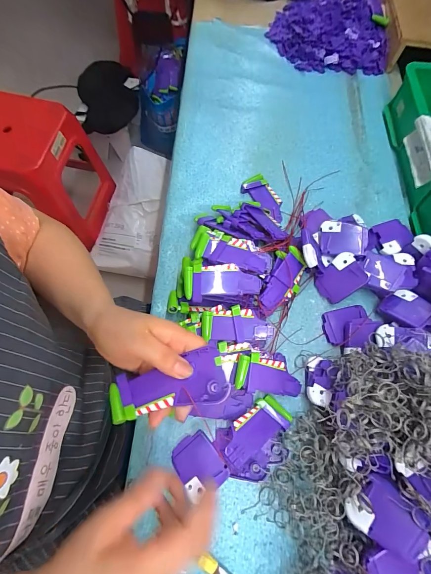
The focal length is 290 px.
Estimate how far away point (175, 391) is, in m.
0.28
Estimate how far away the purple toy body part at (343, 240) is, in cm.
41.2
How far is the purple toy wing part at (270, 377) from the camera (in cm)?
35.0
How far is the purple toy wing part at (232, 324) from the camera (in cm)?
35.8
